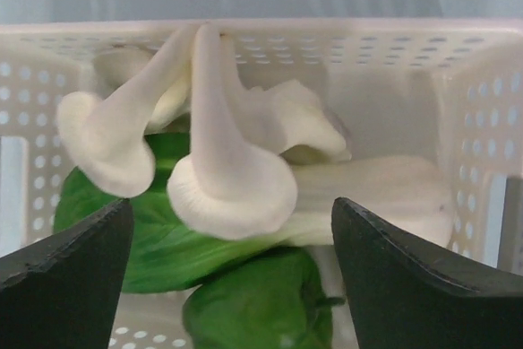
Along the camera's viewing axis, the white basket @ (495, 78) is 185 mm out.
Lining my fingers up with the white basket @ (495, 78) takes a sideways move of 128 mm right.
